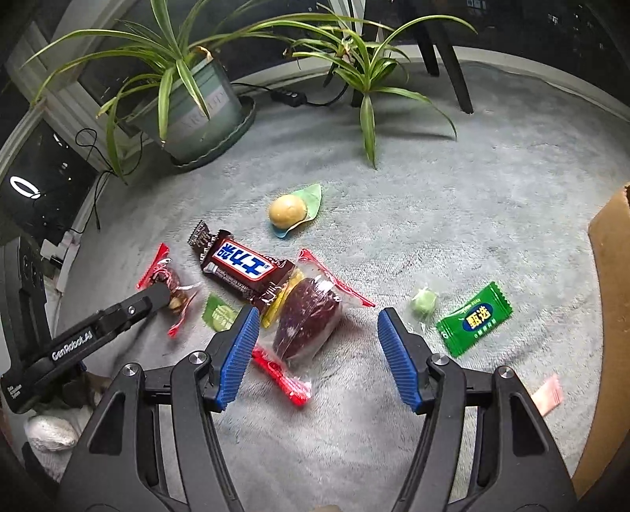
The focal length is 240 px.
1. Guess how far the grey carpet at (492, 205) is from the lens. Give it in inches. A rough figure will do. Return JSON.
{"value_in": 6}
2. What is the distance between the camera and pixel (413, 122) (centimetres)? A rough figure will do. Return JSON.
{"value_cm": 20}
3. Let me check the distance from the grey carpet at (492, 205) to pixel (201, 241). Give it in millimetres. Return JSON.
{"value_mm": 244}
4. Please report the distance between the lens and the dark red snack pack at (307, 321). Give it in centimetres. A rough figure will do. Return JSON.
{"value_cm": 12}
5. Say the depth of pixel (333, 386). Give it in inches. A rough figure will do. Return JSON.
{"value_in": 5}
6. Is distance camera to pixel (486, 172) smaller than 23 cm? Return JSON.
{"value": true}
